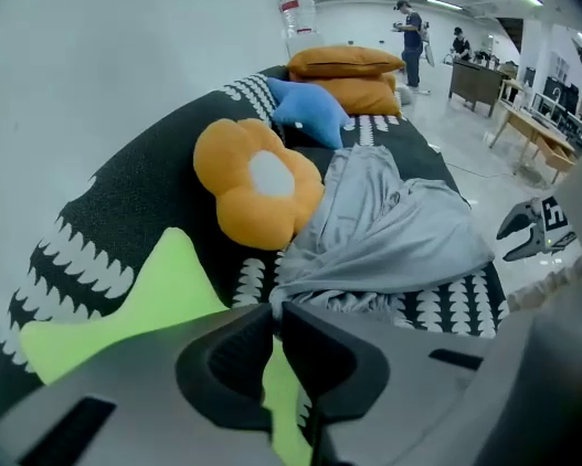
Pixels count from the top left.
Prompt: What's the distance to point x=189, y=284 from the camera position?
Response: 17.0cm

Prompt: How far is point x=213, y=127 from where the picture was taken?
Response: 21.8cm

Prompt: Which object lies further away from the lens, point x=326, y=223 or point x=230, y=123?
Response: point x=326, y=223

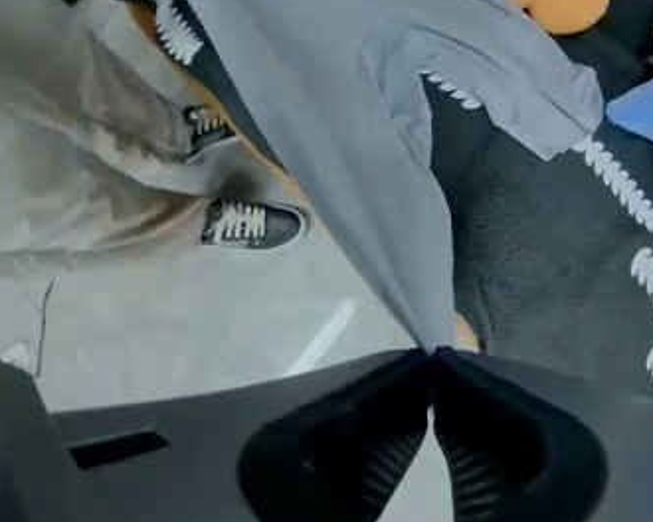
Prompt: What's the distance to point x=228, y=291 from the camera position?
Response: 79.0cm

Prompt: How far is point x=466, y=82 from where the picture was taken?
Response: 29.1cm

Prompt: Which object lies further away from the lens, point x=169, y=358 or point x=505, y=271?
Response: point x=169, y=358

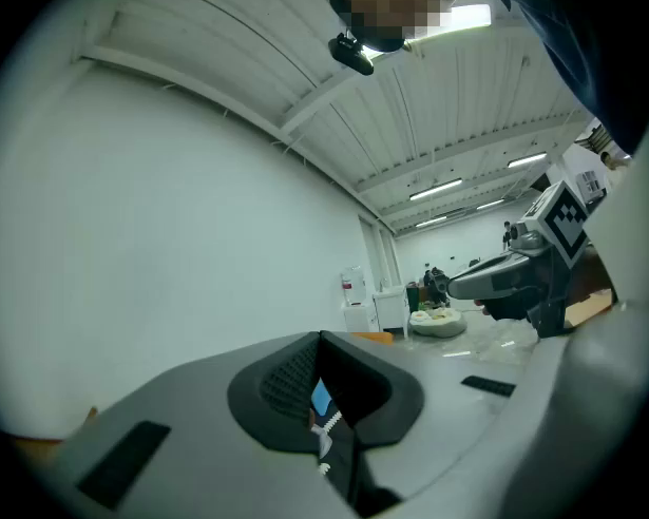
Prompt: What's the distance to point x=307, y=196 from the camera position?
Response: 181.3cm

Prompt: How far is point x=387, y=170 from where the picture was taken?
Response: 273.5cm

Prompt: Which object lies further away from the lens, point x=308, y=233 or point x=223, y=314?
Response: point x=308, y=233

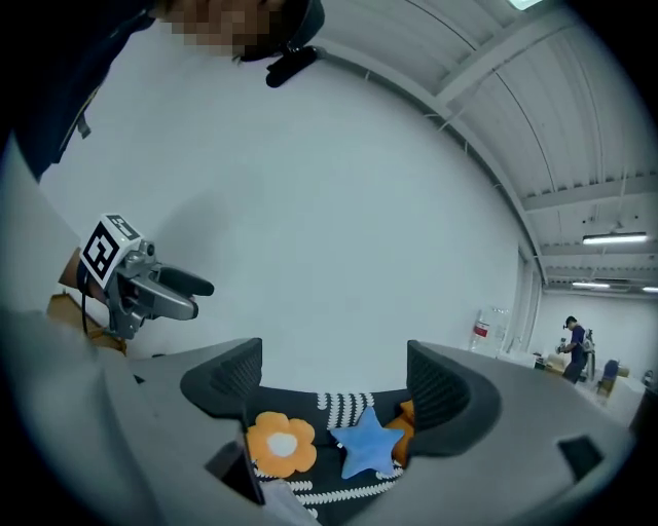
Prompt: What's the distance to point x=300, y=269 from the camera position?
Response: 69.1cm

Prompt: How far is point x=213, y=275 from where the picture was taken?
Response: 58.1cm

Prompt: Which object lies further away from the lens, point x=471, y=262 or point x=294, y=380?
Response: point x=471, y=262

